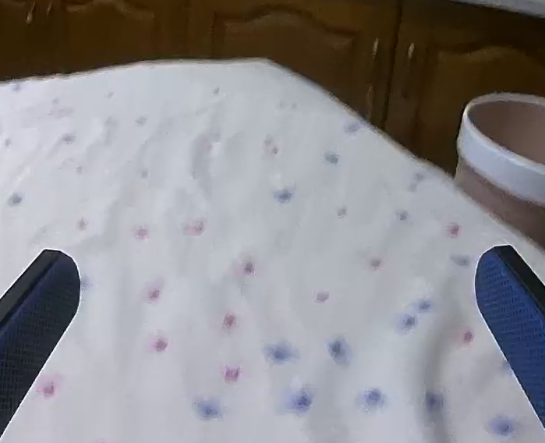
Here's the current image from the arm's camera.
What depth does the camera see the cloth-covered table at (220,194) at, in millimetres? Roughly is fine. Digits only.
354
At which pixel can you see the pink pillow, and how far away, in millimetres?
not found
